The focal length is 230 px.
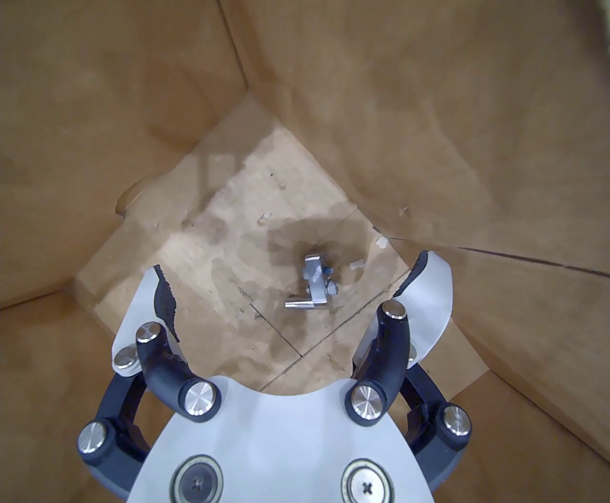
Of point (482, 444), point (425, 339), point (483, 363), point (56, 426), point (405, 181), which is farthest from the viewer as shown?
point (483, 363)

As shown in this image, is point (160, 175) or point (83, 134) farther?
point (160, 175)

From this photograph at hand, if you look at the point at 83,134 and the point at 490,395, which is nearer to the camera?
the point at 83,134

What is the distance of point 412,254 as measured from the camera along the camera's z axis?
0.145 m

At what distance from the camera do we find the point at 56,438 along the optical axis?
0.112m

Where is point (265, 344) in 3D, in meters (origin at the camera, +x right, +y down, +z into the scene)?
(-0.024, 0.081, 0.184)

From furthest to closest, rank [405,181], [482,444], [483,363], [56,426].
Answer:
1. [483,363]
2. [482,444]
3. [56,426]
4. [405,181]

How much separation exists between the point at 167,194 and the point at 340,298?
0.504 ft

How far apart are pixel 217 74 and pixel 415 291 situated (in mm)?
145

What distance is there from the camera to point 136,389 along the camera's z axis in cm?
7.4

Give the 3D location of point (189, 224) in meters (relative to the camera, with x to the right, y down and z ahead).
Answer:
(-0.078, -0.015, 0.172)

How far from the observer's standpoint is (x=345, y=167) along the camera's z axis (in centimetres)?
13.3

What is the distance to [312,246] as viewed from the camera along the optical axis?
0.174 meters

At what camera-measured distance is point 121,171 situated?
0.130 m

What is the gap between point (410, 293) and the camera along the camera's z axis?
78mm

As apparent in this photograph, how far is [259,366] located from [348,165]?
0.542 ft

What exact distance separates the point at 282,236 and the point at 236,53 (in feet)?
0.376

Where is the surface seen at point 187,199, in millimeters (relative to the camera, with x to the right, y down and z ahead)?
(-80, -33, 170)

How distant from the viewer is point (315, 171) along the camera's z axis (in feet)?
0.546

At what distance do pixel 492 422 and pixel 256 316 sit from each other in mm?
198

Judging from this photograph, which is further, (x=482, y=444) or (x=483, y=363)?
(x=483, y=363)

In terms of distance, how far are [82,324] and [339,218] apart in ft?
0.701

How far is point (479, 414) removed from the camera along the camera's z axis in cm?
16.5
